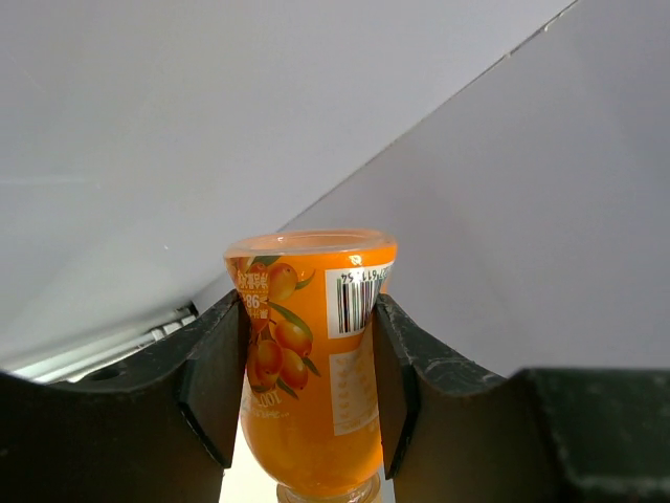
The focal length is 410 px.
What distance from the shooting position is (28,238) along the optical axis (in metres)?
0.22

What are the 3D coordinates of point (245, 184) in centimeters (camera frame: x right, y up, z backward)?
(-6.1, 5.3, -30.9)

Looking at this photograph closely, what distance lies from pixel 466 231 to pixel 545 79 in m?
0.13

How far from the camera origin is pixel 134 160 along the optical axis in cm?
20.4

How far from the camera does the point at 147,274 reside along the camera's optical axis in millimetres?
379

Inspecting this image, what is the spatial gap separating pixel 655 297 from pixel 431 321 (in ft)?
0.58

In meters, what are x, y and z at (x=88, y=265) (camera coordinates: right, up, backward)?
(-0.171, -0.007, -0.292)

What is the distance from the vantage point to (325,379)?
11.9 cm

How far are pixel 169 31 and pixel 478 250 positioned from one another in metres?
0.30

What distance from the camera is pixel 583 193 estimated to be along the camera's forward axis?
31.1cm

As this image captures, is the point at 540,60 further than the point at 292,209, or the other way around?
the point at 292,209

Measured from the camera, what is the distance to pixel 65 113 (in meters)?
0.15

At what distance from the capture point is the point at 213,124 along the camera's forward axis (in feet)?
0.69

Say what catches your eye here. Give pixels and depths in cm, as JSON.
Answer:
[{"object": "orange bottle", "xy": [306, 418], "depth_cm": 12.0}]

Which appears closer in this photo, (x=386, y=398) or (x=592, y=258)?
(x=386, y=398)

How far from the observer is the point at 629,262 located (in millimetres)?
307

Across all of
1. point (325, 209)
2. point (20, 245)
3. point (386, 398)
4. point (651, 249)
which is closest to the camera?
point (386, 398)

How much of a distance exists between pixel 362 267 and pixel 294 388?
0.04 m
